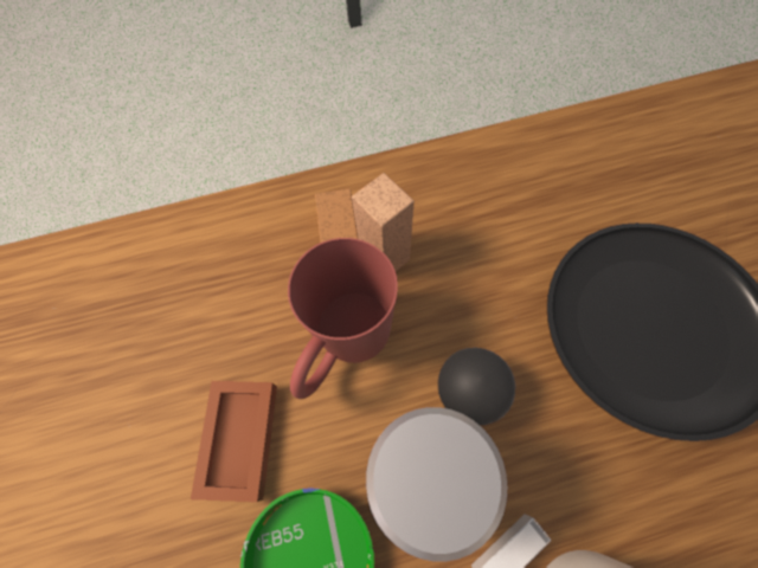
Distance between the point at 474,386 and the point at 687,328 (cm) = 20.6
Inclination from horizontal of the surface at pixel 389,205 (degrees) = 0
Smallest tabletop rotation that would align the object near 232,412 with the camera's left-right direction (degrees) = 88
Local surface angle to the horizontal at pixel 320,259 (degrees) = 87
